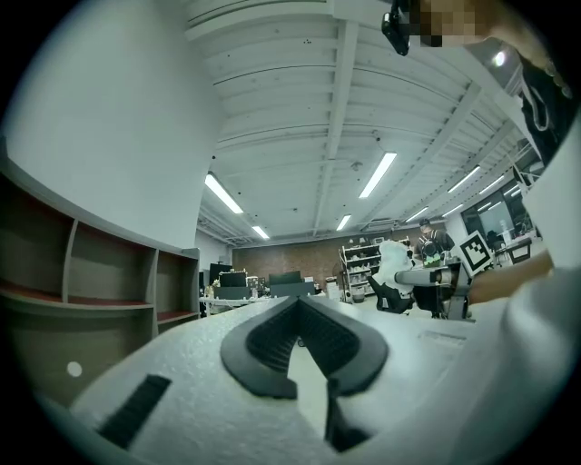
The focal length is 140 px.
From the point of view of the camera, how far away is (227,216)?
360.2 cm

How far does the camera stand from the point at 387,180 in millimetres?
2705

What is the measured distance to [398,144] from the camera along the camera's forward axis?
1.783m

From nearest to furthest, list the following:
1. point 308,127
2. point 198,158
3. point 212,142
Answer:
point 198,158
point 212,142
point 308,127

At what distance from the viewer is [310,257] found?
4.848 meters

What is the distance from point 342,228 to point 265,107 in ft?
14.223

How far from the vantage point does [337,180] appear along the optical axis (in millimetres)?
2689

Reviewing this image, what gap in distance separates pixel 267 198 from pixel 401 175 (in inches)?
123.88

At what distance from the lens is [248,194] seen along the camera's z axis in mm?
2850

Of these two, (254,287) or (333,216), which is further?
(333,216)

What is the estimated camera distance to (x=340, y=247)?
194.56 inches

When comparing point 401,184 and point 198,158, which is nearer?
point 198,158

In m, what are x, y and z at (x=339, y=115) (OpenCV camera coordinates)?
(0.515, -1.303, 1.230)

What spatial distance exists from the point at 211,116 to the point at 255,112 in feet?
1.920

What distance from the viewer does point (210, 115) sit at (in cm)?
90.7

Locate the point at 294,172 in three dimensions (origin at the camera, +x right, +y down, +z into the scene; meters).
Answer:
(0.009, -1.083, 2.378)

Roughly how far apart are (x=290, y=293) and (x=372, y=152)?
9.497 ft

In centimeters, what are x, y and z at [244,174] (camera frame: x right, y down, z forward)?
(-88.1, -101.4, 226.8)

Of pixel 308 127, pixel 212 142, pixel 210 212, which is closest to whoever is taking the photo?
pixel 212 142

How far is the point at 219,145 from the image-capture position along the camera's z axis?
5.329 ft

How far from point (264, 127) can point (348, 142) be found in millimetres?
1248

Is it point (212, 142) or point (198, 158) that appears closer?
point (198, 158)

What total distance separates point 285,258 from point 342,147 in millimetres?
3885
